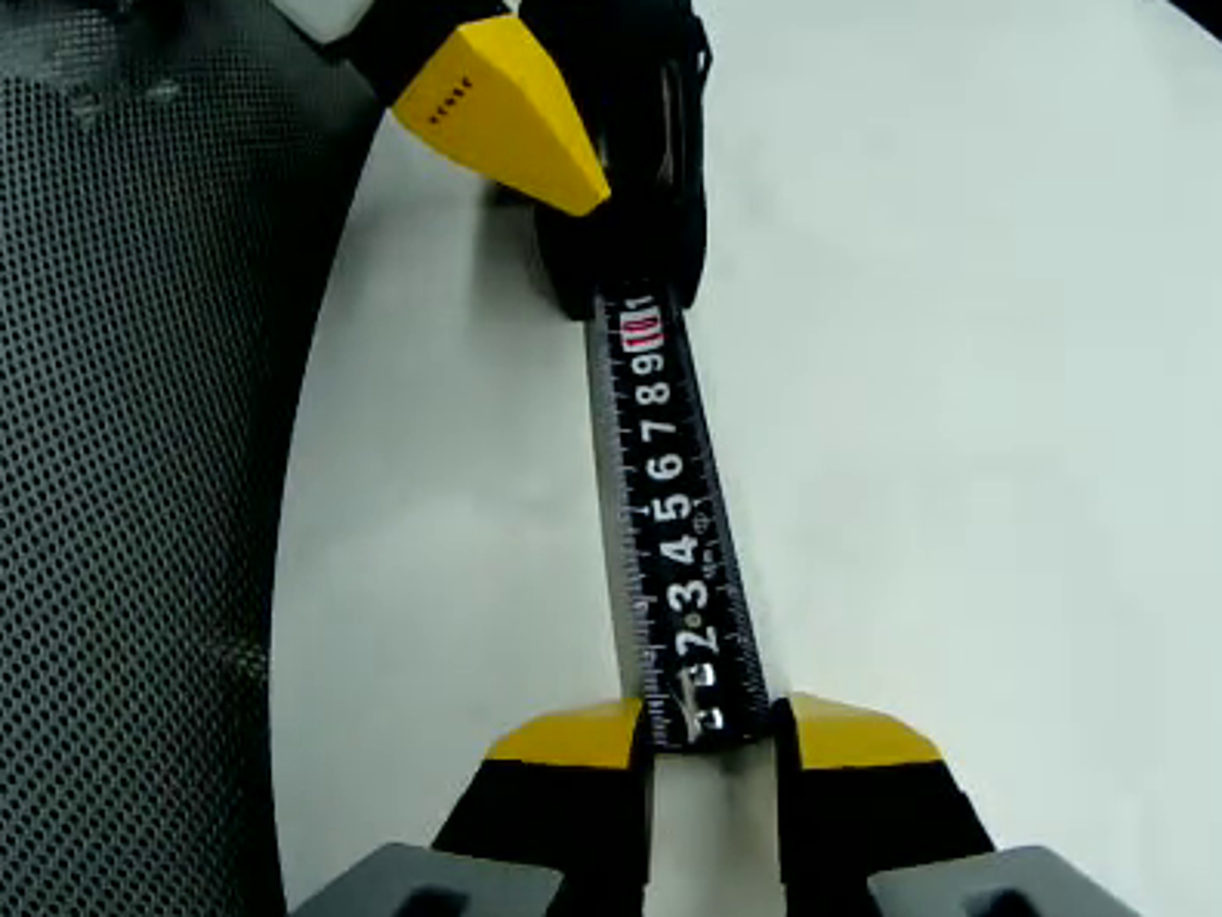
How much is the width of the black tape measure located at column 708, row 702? Around 2.4 cm
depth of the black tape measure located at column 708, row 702 Around 11.3 cm
